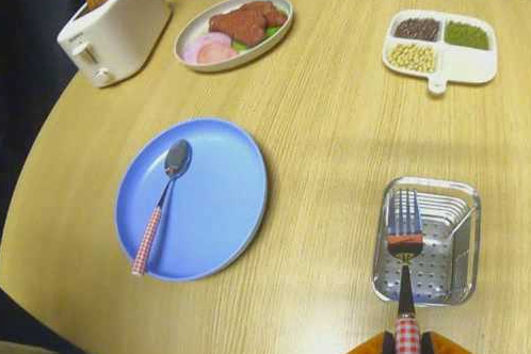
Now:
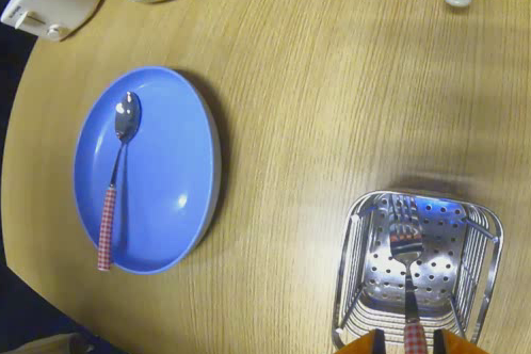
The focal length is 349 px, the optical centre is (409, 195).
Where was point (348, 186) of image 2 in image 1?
[363, 219]
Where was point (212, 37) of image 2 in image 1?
[257, 107]
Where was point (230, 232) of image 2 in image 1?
[266, 251]
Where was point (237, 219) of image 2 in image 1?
[274, 240]
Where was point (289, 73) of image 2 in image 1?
[320, 137]
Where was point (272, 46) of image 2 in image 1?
[306, 118]
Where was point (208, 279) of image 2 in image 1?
[238, 291]
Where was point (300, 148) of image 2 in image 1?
[328, 189]
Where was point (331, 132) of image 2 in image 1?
[351, 178]
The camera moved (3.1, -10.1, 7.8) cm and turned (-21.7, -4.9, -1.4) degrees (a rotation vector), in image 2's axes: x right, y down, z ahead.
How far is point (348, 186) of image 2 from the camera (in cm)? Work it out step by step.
Match in image 1: (363, 219)
Lens distortion: small
Corrected for the turn = (363, 219) rotated by (21.7, 4.9, 1.4) degrees = (393, 83)
Parallax in y = 83 - 186 = -103 px
Pixels from centre = 83 - 195 = -112 px
Depth = (focal length * move down - pixels from centre * move ahead) / parallax = (349 * (-10.1) - (-112) * 7.8) / (-103) = (-3524.9 - (-873.6)) / (-103) = -2651.3 / (-103) = 25.7 cm
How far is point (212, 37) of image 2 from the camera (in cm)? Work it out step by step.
Match in image 1: (257, 107)
Lens distortion: too large to triangulate
Depth by eye: about 25.8 cm
